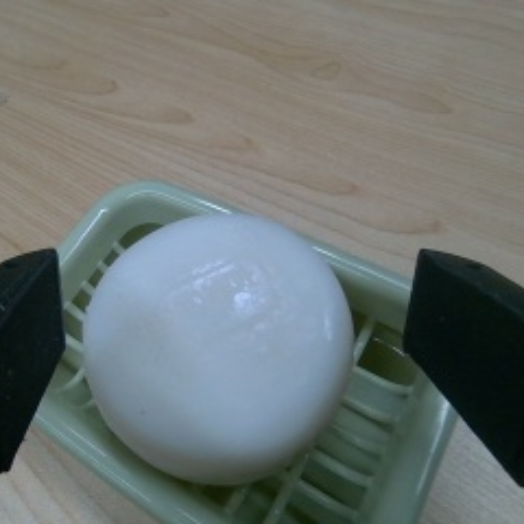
The white soap bar seen at (221, 332): how wide? 6.2 cm
